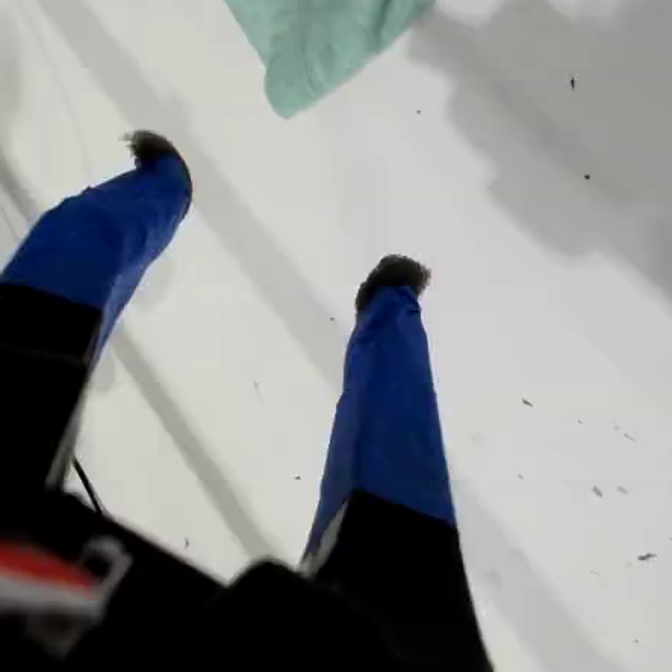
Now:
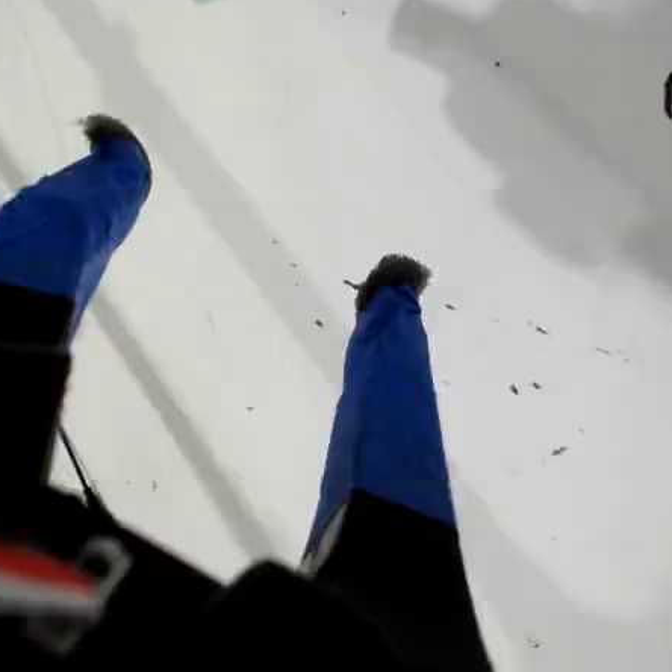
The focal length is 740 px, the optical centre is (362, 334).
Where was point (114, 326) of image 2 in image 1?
[150, 385]
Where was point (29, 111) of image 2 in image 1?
[65, 169]
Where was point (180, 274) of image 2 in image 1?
[227, 342]
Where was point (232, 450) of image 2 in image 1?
[274, 517]
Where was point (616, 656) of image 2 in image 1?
out of view
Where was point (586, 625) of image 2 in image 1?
out of view
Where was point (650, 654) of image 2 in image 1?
out of view
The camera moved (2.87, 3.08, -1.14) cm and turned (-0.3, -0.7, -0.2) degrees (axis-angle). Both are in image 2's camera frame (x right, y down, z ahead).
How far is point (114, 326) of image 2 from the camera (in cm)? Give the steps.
In image 1: (150, 385)
Lens distortion: small
With the camera's turn undone = (150, 385) rotated by (0.3, 0.7, 0.2) degrees = (160, 380)
Shift in y = 380 - 326 = 54 px
Pixels from centre = 380 - 334 = 46 px
Depth = (focal length * move down - pixels from centre * move ahead) / shift = (740 * 3.08 - 46 * (-1.14)) / 54 = (2279.2 - (-52.44)) / 54 = 2331.64 / 54 = 43.2 cm
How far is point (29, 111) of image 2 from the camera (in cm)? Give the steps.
In image 1: (65, 169)
Lens distortion: small
With the camera's turn undone = (65, 169) rotated by (0.3, 0.7, 0.2) degrees = (76, 165)
Shift in y = 165 - 111 = 54 px
Pixels from centre = 165 - 334 = -169 px
Depth = (focal length * move down - pixels from centre * move ahead) / shift = (740 * 3.08 - (-169) * (-1.14)) / 54 = (2279.2 - 192.66) / 54 = 2086.54 / 54 = 38.6 cm
